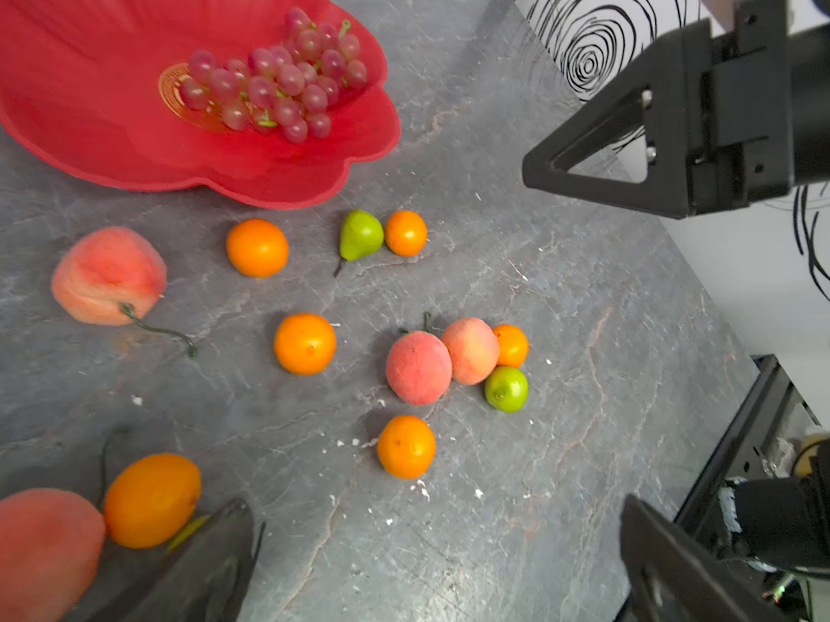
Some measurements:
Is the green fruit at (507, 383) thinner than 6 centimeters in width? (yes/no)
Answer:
Yes.
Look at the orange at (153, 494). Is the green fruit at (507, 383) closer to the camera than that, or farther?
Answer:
farther
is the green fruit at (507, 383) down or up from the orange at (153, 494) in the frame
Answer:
up
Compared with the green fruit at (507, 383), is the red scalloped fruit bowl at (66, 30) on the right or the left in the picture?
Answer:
left
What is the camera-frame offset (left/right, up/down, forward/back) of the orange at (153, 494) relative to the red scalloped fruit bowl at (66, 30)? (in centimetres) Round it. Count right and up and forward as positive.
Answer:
(12, -23, -8)
